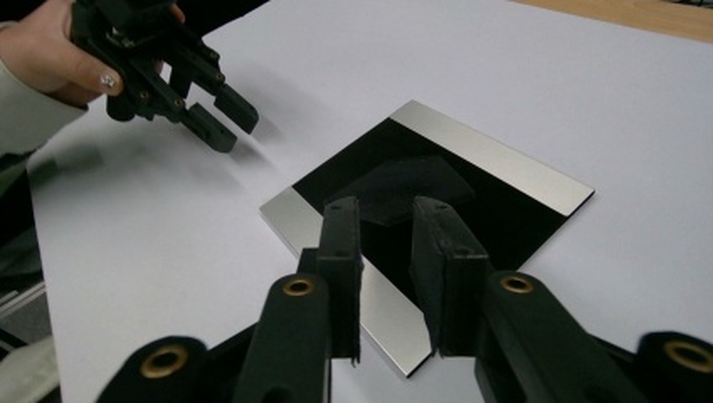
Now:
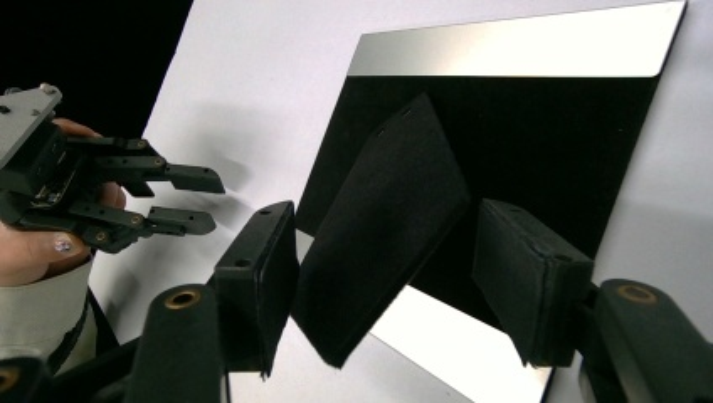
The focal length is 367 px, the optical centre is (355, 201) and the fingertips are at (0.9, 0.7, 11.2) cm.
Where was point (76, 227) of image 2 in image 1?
[128, 75]
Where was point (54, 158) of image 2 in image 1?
[151, 17]
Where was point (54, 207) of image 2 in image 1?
[121, 49]
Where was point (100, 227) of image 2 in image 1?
[144, 88]
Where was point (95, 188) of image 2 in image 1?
[154, 59]
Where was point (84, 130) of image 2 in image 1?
[180, 14]
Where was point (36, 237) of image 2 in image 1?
[91, 59]
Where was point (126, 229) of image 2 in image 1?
[164, 104]
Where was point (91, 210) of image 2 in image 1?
[147, 72]
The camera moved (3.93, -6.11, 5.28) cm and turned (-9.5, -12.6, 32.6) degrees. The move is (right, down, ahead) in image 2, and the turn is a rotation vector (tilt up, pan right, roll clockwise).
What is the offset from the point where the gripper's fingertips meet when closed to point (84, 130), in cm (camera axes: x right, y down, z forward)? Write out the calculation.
Same point in image 1: (180, 14)
Lens distortion: small
Corrected for the turn = (180, 14) rotated by (9.5, 12.6, -32.6) degrees = (174, 62)
Shift in x = 174 − 84 = 90 px
Pixels from centre = 174 − 355 = -181 px
Depth = (focal length × move right − pixels from centre × move ahead) ÷ shift = (367 × 3.93 − (-181) × 5.28) ÷ 90 = (1442.31 − (-955.68)) ÷ 90 = 2397.99 ÷ 90 = 26.6 cm
Right of the camera ≈ -19.9 cm
Down from the camera ≈ -5.2 cm
From the fingertips = (right, down, depth) − fingertips = (-19.9, -5.2, 26.6) − (0.9, 0.7, 11.2) = (-20.8, -5.9, 15.4) cm
Between the fingers? no
